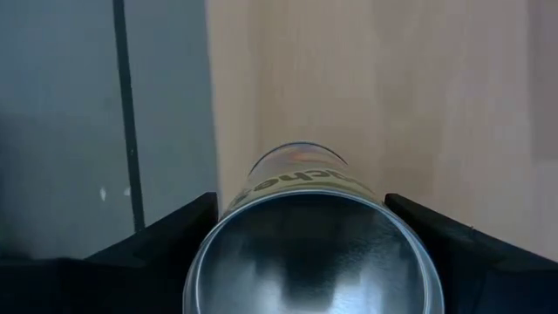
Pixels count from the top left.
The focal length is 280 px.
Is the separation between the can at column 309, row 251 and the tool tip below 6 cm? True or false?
True.
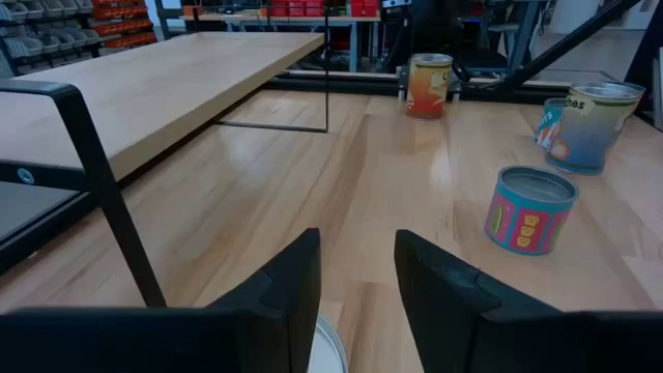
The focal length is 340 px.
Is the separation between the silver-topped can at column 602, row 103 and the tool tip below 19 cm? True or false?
False.
